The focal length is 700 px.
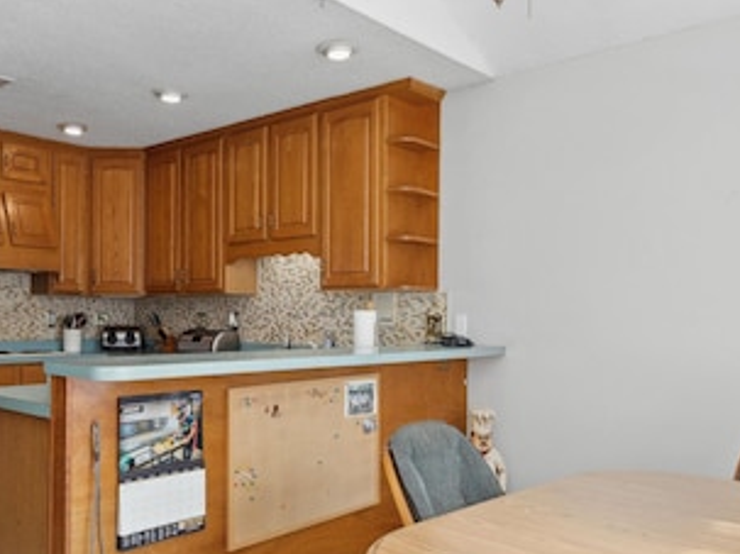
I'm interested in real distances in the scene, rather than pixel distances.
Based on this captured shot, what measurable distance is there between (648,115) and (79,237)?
12.7ft

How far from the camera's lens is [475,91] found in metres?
4.01

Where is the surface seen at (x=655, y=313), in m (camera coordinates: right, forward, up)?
(1.27, 3.32, -0.18)

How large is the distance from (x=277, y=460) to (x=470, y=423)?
1473 mm

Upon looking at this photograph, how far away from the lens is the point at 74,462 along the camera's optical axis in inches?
77.5

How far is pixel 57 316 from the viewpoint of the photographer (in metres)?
5.29

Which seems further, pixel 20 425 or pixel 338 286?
pixel 338 286

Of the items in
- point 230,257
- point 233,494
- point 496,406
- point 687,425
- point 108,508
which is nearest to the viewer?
point 108,508

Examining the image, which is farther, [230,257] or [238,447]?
[230,257]

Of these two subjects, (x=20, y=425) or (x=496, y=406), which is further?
(x=496, y=406)

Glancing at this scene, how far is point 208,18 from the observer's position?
9.73ft

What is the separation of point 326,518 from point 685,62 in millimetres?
2534

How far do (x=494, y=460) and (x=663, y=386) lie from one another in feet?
2.95

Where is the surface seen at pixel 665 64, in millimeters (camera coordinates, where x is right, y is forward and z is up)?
(1296, 3366, 939)

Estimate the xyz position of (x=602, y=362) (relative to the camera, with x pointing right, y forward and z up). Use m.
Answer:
(1.09, 3.47, -0.42)

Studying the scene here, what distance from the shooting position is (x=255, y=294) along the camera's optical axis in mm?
4944

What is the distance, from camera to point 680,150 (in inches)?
130

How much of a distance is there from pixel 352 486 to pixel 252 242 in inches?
78.6

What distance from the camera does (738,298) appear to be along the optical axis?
10.2 ft

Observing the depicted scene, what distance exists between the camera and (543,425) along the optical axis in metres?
3.63

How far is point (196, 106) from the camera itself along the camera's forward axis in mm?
4213

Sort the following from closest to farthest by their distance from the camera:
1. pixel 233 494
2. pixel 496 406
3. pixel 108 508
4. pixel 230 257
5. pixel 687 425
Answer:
pixel 108 508 → pixel 233 494 → pixel 687 425 → pixel 496 406 → pixel 230 257

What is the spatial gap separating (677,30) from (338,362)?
2.12m
